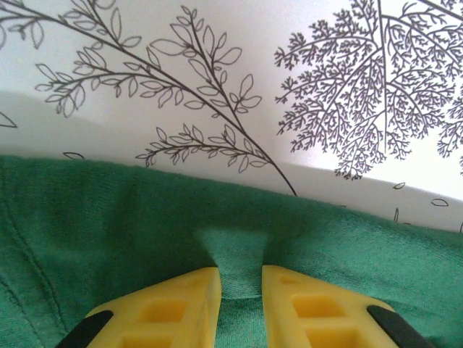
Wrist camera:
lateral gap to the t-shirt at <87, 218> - 4.0 cm to the left.
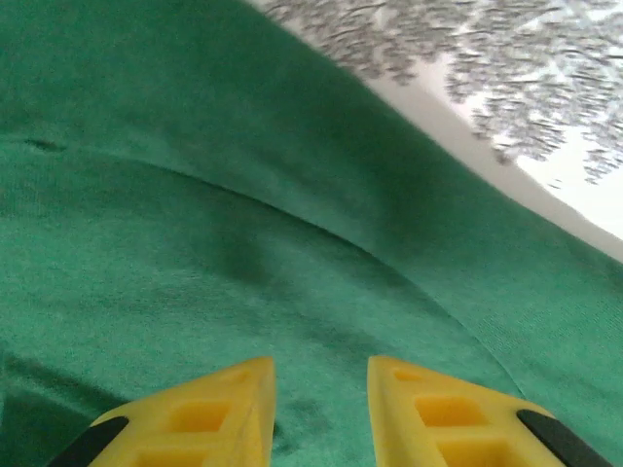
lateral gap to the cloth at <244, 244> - 2.1 cm to the left.
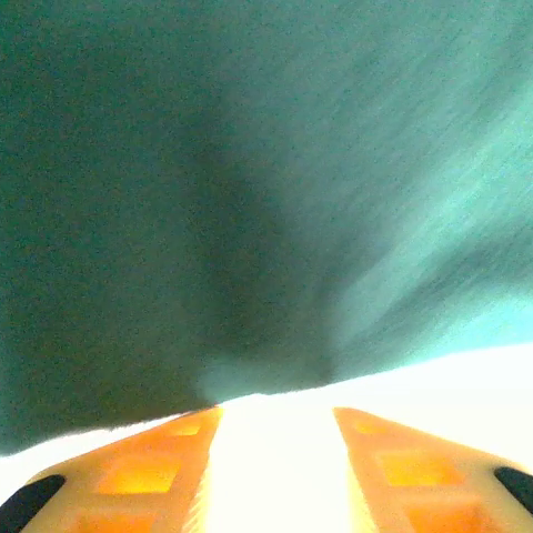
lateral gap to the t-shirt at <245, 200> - 0.6 cm to the left.
